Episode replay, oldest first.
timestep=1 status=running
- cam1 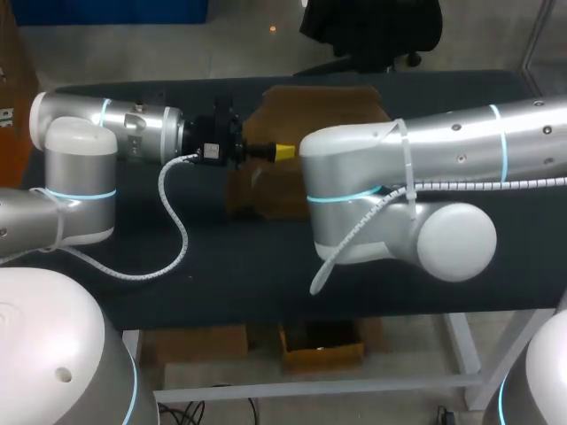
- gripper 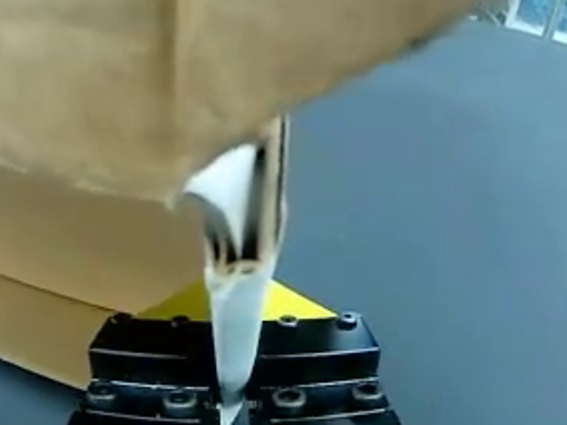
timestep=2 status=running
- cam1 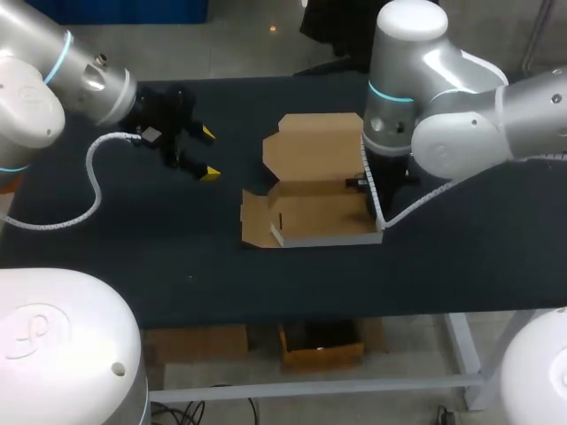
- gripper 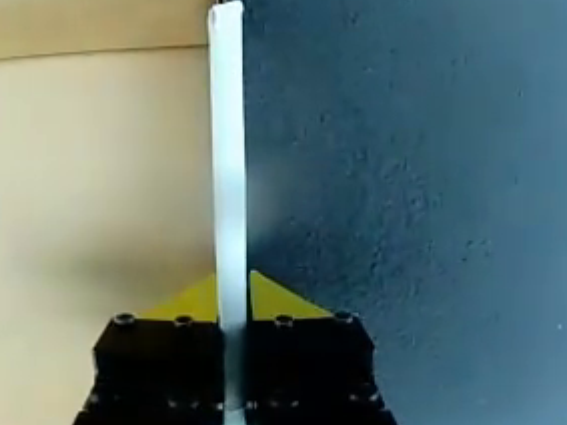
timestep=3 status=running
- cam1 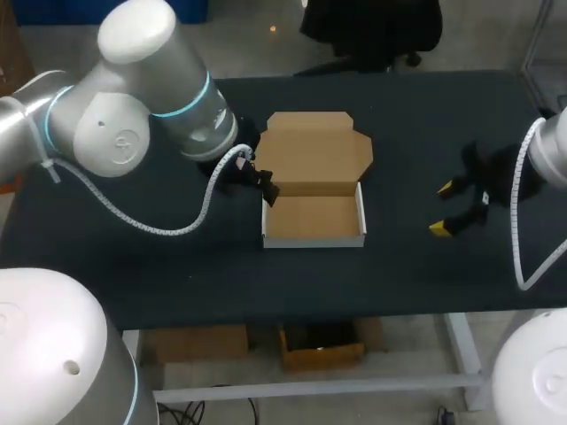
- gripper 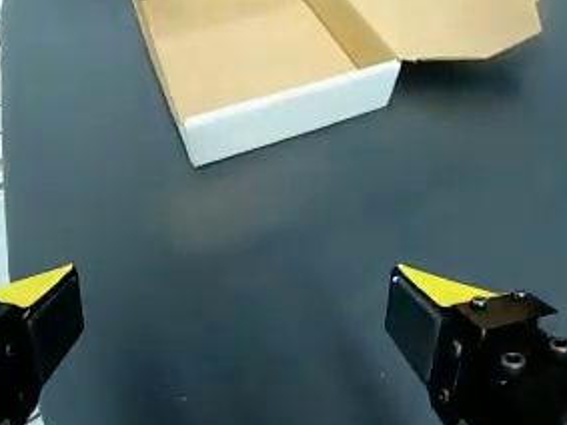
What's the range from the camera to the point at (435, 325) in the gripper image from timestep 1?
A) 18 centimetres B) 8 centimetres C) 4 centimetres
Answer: A) 18 centimetres
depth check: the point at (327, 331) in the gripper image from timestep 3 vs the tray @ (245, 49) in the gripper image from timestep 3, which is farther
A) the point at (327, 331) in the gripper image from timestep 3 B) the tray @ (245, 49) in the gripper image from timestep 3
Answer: B) the tray @ (245, 49) in the gripper image from timestep 3
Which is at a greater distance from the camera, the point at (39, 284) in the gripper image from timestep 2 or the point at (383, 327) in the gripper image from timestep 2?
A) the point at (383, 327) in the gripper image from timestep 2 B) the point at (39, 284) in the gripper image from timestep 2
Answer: A) the point at (383, 327) in the gripper image from timestep 2
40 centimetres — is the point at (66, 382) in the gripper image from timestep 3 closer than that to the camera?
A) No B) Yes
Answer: B) Yes
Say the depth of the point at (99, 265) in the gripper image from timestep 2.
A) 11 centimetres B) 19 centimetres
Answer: A) 11 centimetres
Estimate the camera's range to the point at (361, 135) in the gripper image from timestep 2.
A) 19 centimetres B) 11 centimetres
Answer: B) 11 centimetres
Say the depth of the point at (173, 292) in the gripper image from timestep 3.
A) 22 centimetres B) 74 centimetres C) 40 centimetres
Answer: A) 22 centimetres
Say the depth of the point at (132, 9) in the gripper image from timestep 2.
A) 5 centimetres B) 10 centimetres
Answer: B) 10 centimetres
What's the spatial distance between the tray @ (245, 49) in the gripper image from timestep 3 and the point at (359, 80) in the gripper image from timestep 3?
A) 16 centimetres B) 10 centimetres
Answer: B) 10 centimetres
